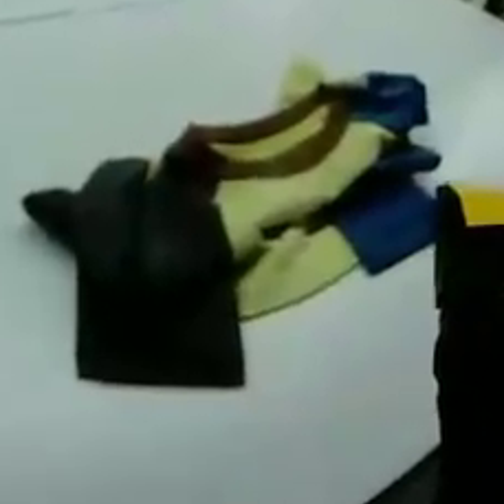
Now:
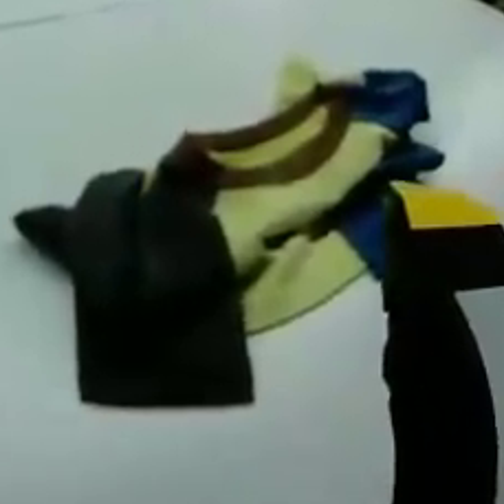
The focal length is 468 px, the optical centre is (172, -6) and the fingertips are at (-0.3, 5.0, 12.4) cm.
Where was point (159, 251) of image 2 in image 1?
[160, 237]
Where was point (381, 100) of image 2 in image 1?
[382, 102]
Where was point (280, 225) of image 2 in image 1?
[277, 217]
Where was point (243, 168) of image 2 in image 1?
[244, 160]
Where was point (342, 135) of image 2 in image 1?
[341, 133]
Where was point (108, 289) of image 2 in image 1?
[111, 272]
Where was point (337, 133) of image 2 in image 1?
[337, 131]
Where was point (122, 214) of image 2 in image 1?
[126, 200]
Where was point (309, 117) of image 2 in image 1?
[310, 115]
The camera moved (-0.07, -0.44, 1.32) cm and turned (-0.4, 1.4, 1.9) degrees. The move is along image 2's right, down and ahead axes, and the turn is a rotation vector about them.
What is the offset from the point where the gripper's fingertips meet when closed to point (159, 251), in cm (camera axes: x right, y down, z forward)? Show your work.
Same point in image 1: (160, 237)
Lens distortion: too large to triangulate
Estimated depth: about 21.7 cm
Right of the camera: about -0.7 cm
Down from the camera: about 13.4 cm
Offset = (right, down, depth) - fingertips = (-0.7, 13.4, 21.7) - (-0.3, 5.0, 12.4) = (-0.4, 8.4, 9.3) cm
Between the fingers? no
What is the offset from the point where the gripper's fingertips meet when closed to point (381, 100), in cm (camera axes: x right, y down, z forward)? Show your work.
Same point in image 1: (382, 102)
Lens distortion: too large to triangulate
Estimated depth: about 33.4 cm
Right of the camera: about 16.4 cm
Down from the camera: about 8.3 cm
Offset = (right, down, depth) - fingertips = (16.4, 8.3, 33.4) - (-0.3, 5.0, 12.4) = (16.7, 3.3, 21.0) cm
Between the fingers? no
